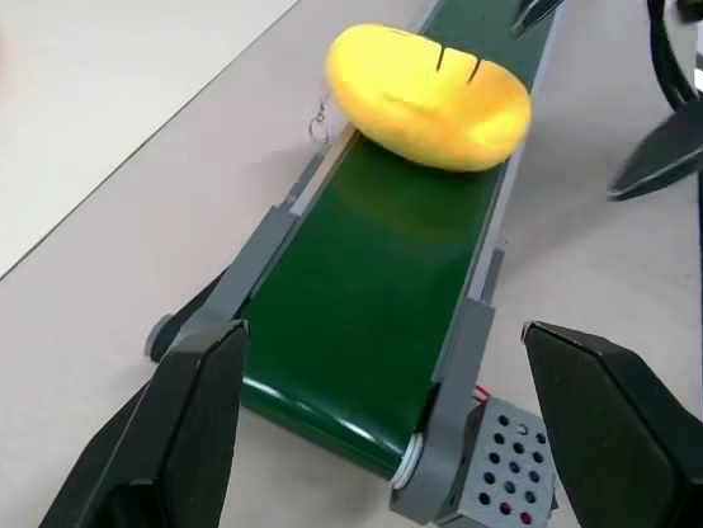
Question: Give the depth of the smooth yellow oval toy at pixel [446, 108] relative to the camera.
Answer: 0.243 m

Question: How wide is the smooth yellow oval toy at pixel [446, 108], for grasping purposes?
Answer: 0.058 m

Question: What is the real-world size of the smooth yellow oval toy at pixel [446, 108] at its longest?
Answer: 0.107 m

